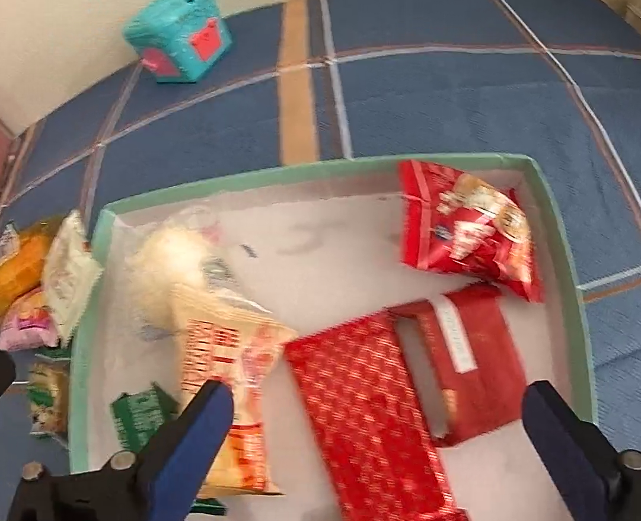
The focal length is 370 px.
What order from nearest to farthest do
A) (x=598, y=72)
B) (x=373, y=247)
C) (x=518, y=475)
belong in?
1. (x=518, y=475)
2. (x=373, y=247)
3. (x=598, y=72)

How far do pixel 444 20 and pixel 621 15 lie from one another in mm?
288

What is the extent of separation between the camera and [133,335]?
8.82 inches

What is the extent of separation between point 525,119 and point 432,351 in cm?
19.2

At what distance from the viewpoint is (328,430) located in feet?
0.541

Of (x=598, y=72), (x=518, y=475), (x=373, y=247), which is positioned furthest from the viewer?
(x=598, y=72)

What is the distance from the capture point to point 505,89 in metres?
0.239

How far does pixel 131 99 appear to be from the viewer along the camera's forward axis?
34.6 cm

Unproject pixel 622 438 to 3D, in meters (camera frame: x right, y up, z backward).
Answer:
(0.166, -0.100, -0.133)

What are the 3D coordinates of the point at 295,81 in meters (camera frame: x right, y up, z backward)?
(-0.025, 0.151, -0.281)

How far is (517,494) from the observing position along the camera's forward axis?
0.453ft

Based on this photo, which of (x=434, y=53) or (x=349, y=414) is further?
(x=434, y=53)

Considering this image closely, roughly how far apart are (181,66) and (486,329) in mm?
348

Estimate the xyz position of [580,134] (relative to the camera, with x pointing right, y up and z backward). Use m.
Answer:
(0.191, 0.100, -0.211)

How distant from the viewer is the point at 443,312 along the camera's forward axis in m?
0.161

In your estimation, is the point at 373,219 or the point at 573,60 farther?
the point at 573,60

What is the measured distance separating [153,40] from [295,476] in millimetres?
368

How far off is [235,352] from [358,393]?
0.206 feet

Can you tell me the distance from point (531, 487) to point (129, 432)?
8.72 inches

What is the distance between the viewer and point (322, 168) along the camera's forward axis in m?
0.209

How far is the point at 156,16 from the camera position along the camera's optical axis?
0.260 metres

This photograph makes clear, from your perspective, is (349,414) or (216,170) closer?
(349,414)

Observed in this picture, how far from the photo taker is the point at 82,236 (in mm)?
226
